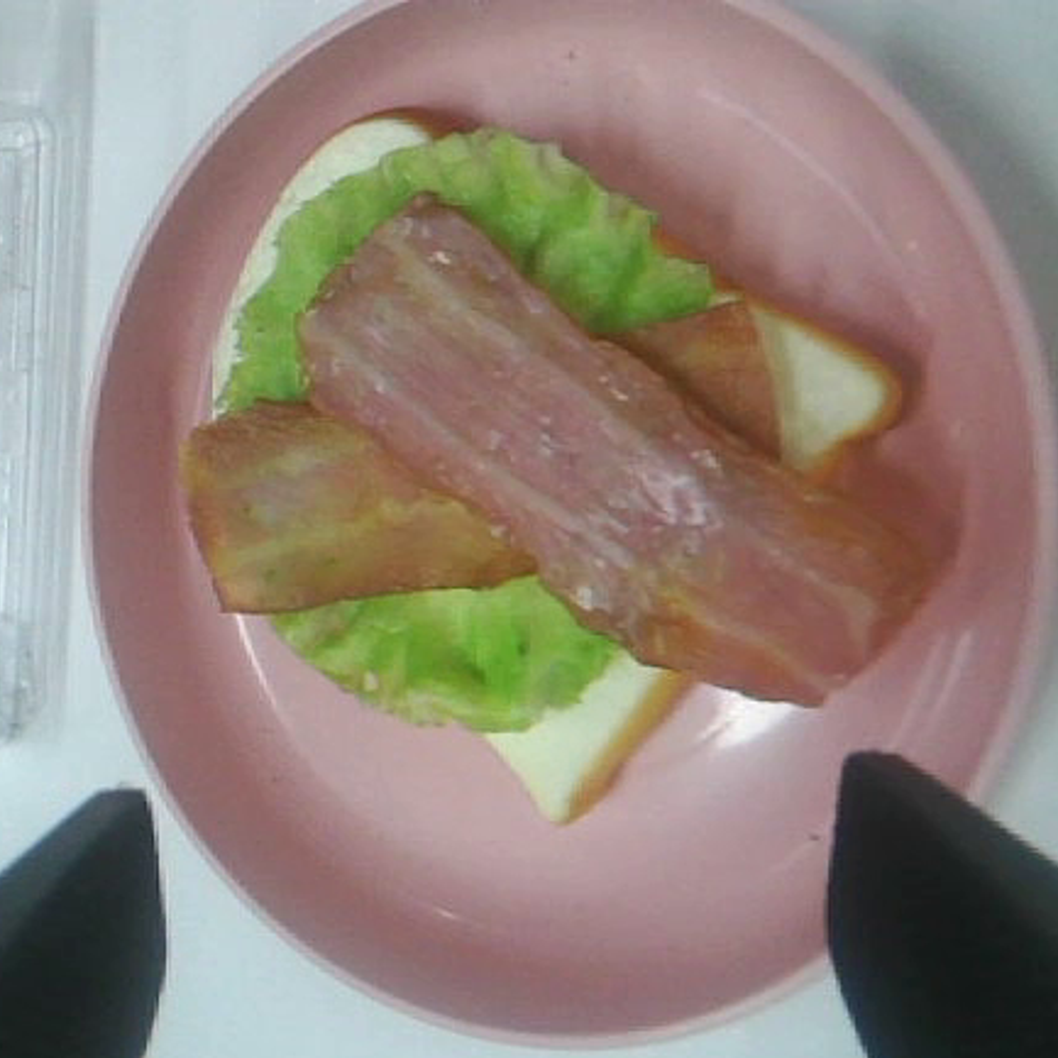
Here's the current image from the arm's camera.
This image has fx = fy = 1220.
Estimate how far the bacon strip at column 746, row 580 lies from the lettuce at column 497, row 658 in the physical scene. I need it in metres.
0.054 metres
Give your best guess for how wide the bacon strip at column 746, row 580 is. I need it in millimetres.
41 millimetres
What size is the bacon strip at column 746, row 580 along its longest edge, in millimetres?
125 millimetres
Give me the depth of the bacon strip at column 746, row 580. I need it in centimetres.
21.1 centimetres
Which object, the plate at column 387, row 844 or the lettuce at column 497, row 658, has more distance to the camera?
the plate
